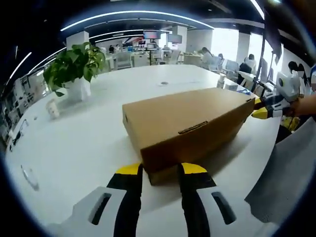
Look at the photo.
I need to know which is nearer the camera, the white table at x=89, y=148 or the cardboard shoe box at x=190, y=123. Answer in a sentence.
The cardboard shoe box is nearer the lens.
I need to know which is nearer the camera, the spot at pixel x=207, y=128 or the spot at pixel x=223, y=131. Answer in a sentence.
The spot at pixel x=207, y=128 is nearer the lens.
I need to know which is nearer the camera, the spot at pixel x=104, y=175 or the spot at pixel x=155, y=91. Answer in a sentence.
The spot at pixel x=104, y=175 is nearer the lens.
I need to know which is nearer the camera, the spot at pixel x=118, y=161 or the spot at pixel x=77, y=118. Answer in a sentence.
The spot at pixel x=118, y=161 is nearer the lens.
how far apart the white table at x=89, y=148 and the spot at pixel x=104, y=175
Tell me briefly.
Estimated: 95 millimeters.
